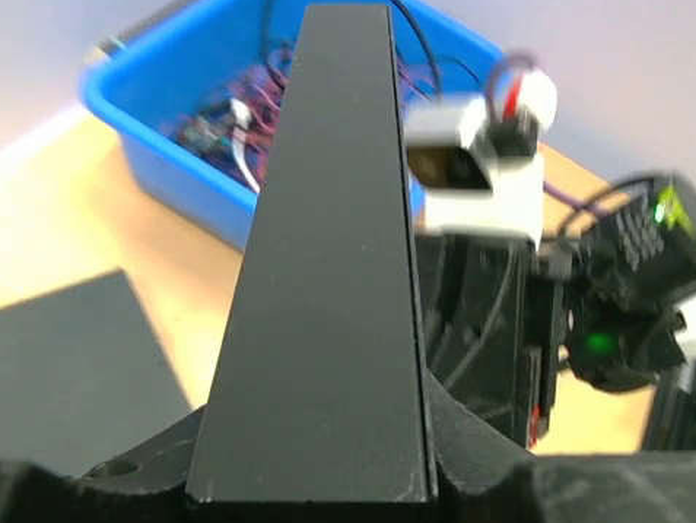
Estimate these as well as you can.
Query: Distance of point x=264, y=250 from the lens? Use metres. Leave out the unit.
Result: 0.099
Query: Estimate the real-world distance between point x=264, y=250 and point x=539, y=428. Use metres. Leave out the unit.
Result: 0.215
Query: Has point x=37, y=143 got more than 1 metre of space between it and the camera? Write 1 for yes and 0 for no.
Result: 0
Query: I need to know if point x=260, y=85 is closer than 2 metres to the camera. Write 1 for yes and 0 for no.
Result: 1
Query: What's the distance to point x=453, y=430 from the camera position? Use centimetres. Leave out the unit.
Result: 8.8
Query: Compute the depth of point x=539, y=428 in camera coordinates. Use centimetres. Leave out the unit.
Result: 26.7
